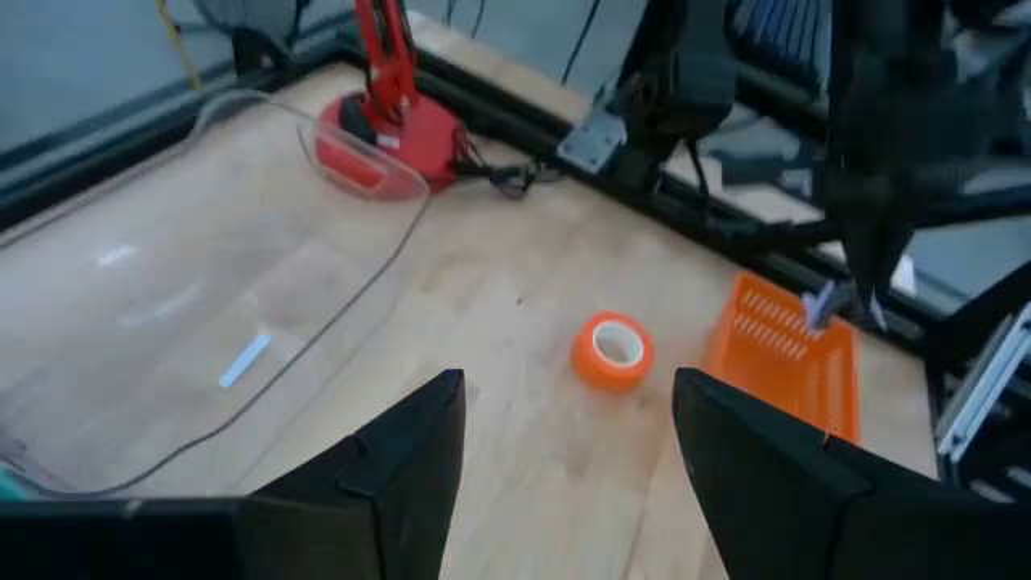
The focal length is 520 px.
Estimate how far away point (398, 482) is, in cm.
6.6
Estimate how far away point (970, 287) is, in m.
0.539
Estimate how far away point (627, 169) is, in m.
0.546
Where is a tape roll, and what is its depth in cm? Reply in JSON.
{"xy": [614, 355], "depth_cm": 41.0}
